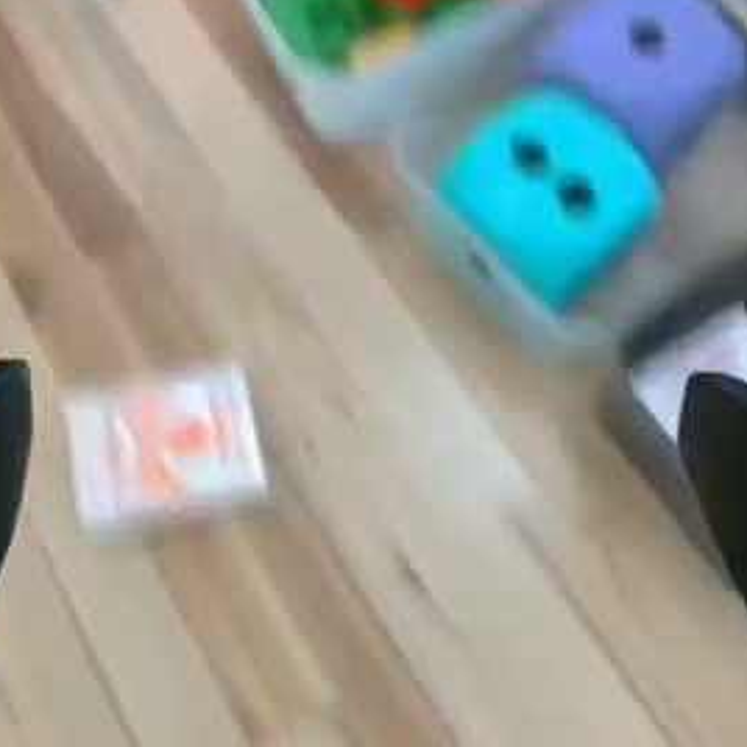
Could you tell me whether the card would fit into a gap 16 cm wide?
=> Yep.
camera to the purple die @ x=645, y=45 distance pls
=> Approx. 43.3 cm.
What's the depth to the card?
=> Approx. 44.4 cm.
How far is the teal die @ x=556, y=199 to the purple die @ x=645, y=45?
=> Approx. 9.7 cm.
